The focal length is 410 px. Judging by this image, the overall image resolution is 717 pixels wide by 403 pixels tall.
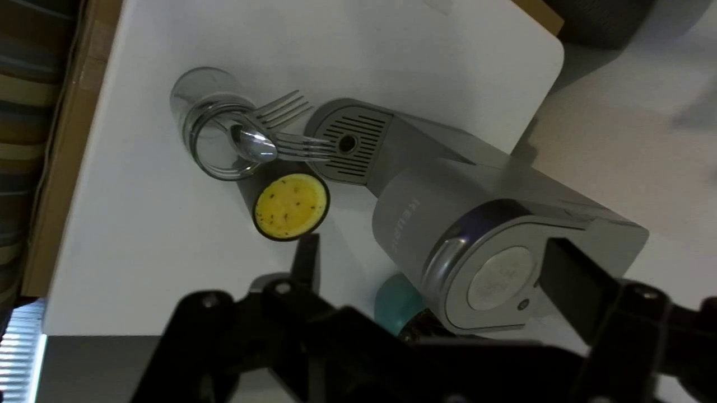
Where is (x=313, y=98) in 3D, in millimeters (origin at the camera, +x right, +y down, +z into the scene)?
(-55, -130, 503)

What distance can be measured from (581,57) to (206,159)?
0.892m

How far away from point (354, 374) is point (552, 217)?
27.6cm

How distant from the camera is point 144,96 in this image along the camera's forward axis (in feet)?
1.403

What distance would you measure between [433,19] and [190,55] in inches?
11.64

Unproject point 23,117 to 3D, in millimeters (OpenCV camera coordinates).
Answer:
(-349, -90, 429)

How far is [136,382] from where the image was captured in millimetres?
955

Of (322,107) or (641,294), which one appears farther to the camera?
(322,107)

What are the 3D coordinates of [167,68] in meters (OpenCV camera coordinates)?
(-0.196, -0.140, 0.423)

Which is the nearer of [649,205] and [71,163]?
[71,163]

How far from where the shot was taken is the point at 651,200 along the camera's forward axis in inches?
30.47

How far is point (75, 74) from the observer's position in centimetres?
41.6

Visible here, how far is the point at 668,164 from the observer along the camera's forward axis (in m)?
0.758

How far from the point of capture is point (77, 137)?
434 mm

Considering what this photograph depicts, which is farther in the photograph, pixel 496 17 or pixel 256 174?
pixel 496 17

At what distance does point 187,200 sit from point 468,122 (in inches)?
16.60

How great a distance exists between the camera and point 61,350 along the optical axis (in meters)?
0.963

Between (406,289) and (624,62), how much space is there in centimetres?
64.9

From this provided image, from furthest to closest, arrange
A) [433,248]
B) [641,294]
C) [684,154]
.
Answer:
1. [684,154]
2. [433,248]
3. [641,294]

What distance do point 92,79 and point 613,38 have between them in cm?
84.2

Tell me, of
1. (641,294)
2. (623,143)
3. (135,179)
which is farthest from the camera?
(623,143)

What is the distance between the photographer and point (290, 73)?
0.476 meters

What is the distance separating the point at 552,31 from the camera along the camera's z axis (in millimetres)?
644
